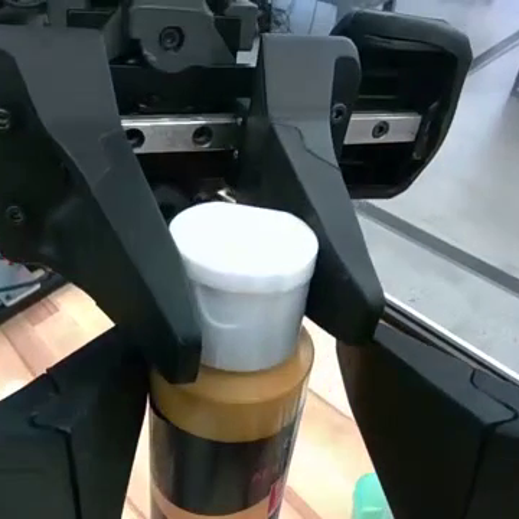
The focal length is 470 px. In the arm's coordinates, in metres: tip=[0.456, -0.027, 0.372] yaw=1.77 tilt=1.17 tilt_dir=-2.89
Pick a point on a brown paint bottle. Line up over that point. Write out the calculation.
Brown paint bottle: pixel (235, 362)
Going straight down, the gripper lands at: (256, 336)
Offset right in the picture ~ -0.004 m
Offset up in the picture ~ -0.021 m
Picture right, in the arm's axes = (cos(yaw), sin(yaw)) = (cos(1.77), sin(1.77)) = (-0.198, 0.980)
Picture up, in the arm's axes = (-sin(yaw), cos(yaw)) = (-0.980, -0.198)
Move = offset right * picture right + offset up * picture up = -0.004 * (-0.198, 0.980) + (-0.021) * (-0.980, -0.198) = (0.021, 0.000) m
New position = tip + move = (0.456, -0.027) + (0.021, 0.000) = (0.477, -0.027) m
Distance to move = sqrt(0.021**2 + 0.000**2) = 0.021 m
Lined up before the move (within 0.02 m)? 0.021 >= 0.02, so no
